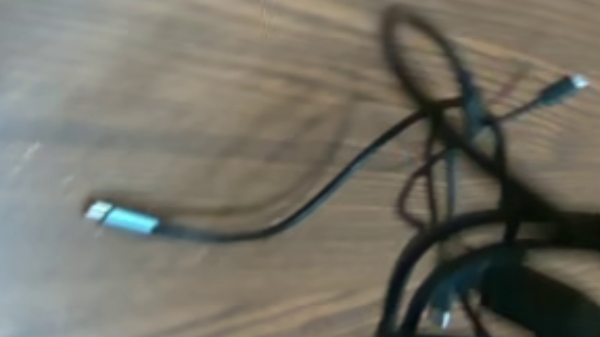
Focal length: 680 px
**Camera-to-point at (373, 216) range?
A) 221.7 centimetres B) 40.4 centimetres C) 125.7 centimetres D) 71.3 centimetres**
B

**Depth to the point at (243, 235), please.
A) 18.5 centimetres B) 35.6 centimetres C) 131.7 centimetres D) 68.5 centimetres**
B

**Please tell me the depth of the point at (287, 15) as seen from the camera.
A) 46.5 centimetres B) 32.5 centimetres**
B

**Depth of the point at (494, 197) from the viewer?
A) 30.1 centimetres B) 46.8 centimetres C) 19.3 centimetres D) 12.4 centimetres**
B

